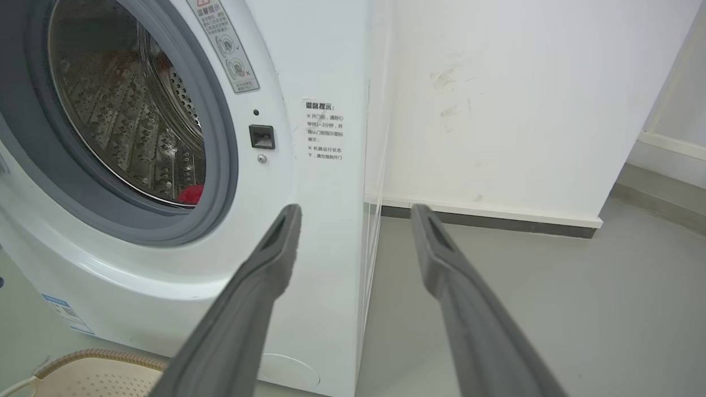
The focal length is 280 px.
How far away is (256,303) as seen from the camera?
2.86 inches

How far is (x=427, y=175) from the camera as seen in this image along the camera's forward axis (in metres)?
0.87

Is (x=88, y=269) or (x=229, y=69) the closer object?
(x=229, y=69)

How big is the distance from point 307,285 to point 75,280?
409 mm

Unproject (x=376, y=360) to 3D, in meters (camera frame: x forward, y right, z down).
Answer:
(0.558, 0.046, 0.325)

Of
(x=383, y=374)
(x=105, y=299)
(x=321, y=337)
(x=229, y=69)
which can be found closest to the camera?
(x=229, y=69)

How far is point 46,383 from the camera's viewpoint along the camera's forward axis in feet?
1.21

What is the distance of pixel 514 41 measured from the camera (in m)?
0.65

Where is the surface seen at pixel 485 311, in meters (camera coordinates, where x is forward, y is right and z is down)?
(0.069, 0.032, 0.028)

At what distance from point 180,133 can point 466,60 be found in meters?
0.69

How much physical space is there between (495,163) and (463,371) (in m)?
0.84

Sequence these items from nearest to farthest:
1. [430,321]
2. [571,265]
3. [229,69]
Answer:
[229,69], [430,321], [571,265]

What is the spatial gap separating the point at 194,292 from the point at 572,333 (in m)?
0.76

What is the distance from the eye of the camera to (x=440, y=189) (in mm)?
883

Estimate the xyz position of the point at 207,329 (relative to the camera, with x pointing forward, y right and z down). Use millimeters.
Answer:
(63, -33, 30)

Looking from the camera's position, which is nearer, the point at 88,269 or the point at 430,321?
the point at 88,269

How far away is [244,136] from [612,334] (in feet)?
2.76

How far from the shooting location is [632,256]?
2.649 feet

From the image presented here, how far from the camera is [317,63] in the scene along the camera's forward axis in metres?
0.20

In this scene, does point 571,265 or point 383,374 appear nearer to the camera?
point 383,374

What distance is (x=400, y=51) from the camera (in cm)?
70.1

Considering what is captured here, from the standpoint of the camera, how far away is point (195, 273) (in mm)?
386

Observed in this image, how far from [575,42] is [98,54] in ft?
3.21
